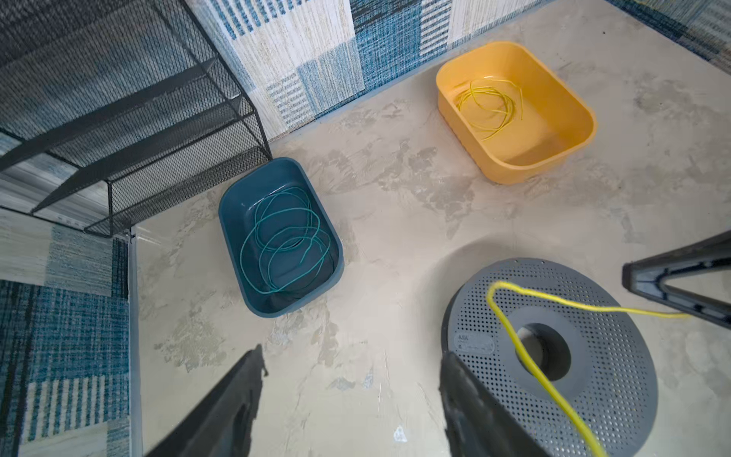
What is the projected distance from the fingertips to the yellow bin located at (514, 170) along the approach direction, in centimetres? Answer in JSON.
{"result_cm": 30}
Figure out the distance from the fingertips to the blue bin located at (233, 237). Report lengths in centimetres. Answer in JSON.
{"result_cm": 40}
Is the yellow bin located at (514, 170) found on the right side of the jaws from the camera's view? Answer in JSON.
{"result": true}
